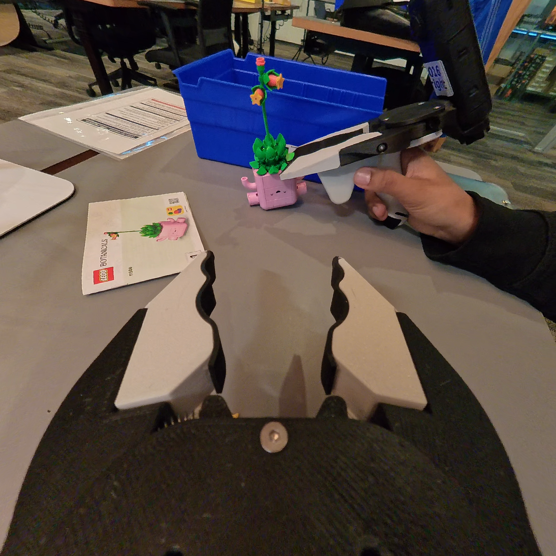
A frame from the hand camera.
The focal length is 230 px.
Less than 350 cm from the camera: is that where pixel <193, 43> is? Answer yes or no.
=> Yes
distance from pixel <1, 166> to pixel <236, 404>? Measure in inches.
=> Around 15.7 in, point to point.
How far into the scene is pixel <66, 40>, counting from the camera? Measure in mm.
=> I'd say 3227 mm.
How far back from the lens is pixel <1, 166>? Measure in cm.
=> It's about 28.3 cm away.
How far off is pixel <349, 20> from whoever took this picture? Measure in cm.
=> 110.7 cm from the camera.
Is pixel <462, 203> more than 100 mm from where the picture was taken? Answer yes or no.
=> Yes
